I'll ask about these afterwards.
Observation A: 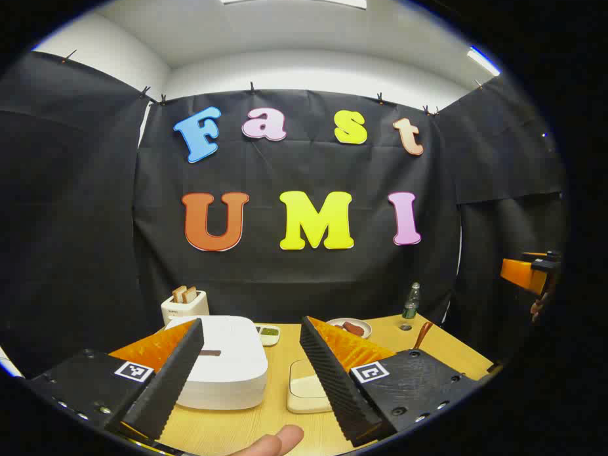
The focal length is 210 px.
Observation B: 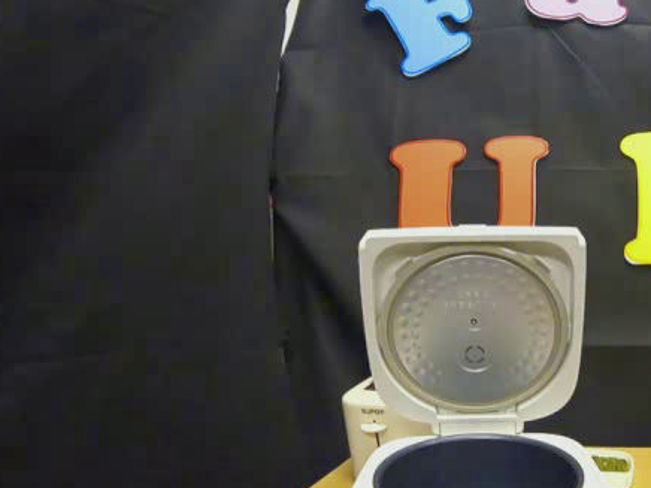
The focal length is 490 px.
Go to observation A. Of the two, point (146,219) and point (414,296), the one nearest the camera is point (414,296).
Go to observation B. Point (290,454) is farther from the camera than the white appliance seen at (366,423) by 14 inches.
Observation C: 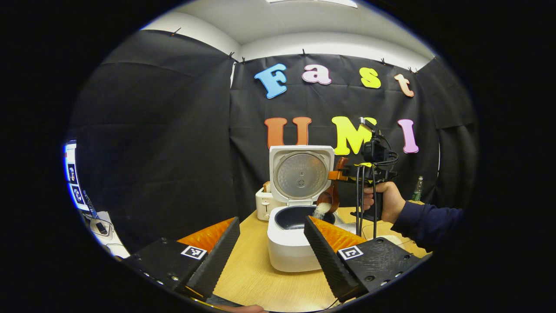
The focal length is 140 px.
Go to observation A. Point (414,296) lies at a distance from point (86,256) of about 50 inches.
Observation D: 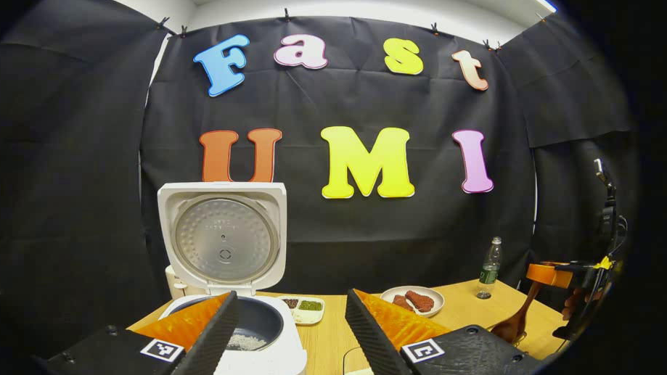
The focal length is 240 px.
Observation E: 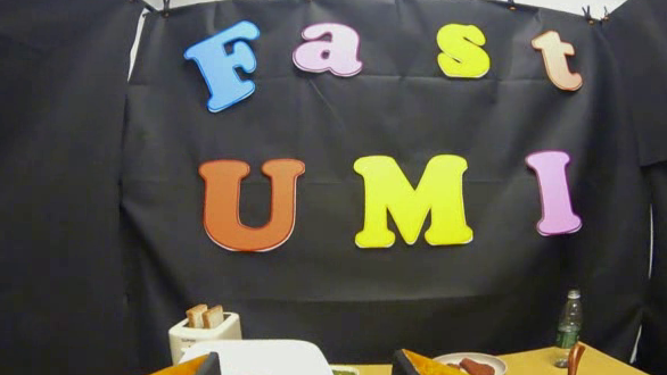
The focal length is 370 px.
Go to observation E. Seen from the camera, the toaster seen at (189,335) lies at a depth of 26 inches.
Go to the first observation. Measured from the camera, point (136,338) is 25 inches away.
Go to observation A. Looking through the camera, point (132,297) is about 27 inches away.
